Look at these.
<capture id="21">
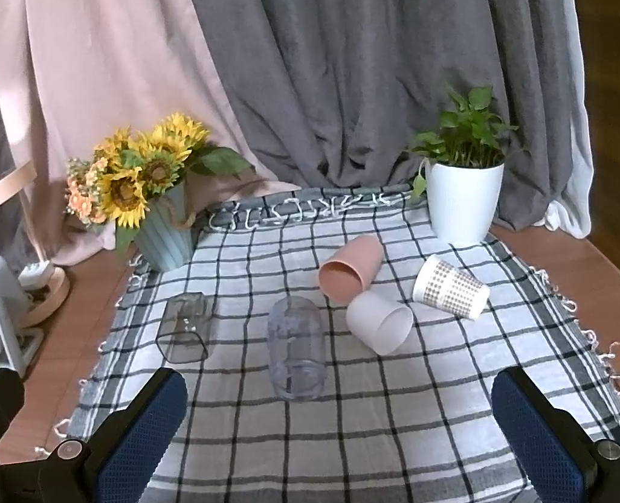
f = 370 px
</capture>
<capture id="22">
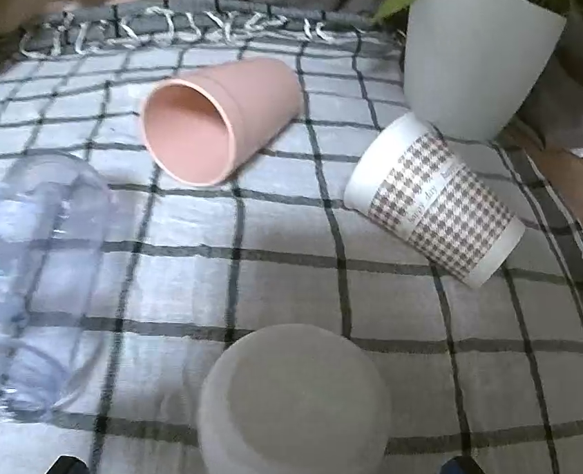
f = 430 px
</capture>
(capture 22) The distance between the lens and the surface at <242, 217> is 26 cm.
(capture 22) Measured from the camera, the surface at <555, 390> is 20 cm away.
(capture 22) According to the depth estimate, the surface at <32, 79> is 40 cm from the camera.
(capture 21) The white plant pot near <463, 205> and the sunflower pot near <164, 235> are 52 cm apart.
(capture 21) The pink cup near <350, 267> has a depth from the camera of 56 cm.
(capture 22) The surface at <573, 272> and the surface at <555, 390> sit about 11 cm from each other.
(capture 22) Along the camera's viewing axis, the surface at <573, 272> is 27 cm out.
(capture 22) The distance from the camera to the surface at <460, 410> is 19 cm.
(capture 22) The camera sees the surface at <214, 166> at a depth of 28 cm.
